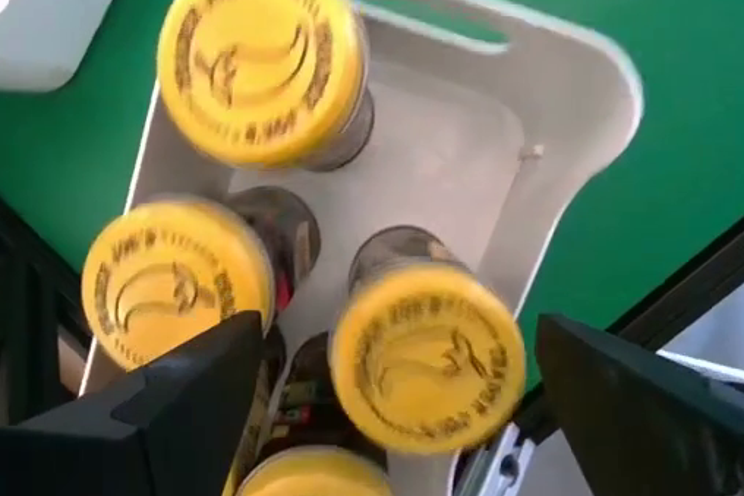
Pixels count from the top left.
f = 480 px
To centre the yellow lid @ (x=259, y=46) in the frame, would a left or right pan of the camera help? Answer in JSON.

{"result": "left"}

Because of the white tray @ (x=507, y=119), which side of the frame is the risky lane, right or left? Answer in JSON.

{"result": "right"}

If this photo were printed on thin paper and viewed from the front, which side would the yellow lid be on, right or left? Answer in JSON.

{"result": "left"}

